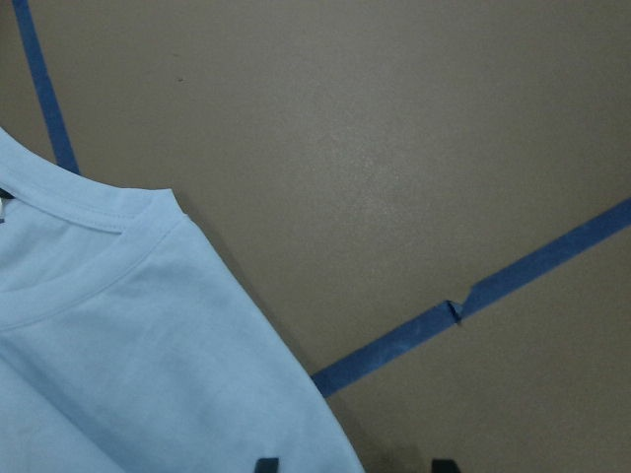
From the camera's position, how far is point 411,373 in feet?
0.57

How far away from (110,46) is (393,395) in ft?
0.86

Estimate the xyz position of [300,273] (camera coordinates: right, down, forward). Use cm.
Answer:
(-0.7, 1.7, 20.0)

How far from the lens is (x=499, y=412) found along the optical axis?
0.541ft

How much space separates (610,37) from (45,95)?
318 mm

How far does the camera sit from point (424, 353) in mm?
177

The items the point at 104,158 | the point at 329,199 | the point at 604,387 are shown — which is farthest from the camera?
the point at 104,158

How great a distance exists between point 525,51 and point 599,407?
17.7cm

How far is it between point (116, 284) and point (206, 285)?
0.04m

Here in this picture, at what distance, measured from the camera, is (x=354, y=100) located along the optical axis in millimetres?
240

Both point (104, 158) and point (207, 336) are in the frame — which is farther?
point (104, 158)

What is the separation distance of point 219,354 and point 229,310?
1.8 centimetres

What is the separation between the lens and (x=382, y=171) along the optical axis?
21.8cm

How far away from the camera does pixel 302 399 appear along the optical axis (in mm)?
174

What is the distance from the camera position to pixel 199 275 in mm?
204

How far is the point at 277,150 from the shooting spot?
23.2 cm

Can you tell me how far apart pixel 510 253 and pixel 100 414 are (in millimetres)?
180

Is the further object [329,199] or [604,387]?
[329,199]

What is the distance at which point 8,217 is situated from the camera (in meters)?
0.23

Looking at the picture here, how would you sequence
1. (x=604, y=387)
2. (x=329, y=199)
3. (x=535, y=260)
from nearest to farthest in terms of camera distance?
(x=604, y=387) → (x=535, y=260) → (x=329, y=199)

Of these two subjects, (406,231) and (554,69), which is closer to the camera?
(406,231)

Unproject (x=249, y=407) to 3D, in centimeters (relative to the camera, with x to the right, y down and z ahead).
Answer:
(-2.6, 6.7, 17.6)

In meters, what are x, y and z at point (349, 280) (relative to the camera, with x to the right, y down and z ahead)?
(0.014, 0.019, 0.195)
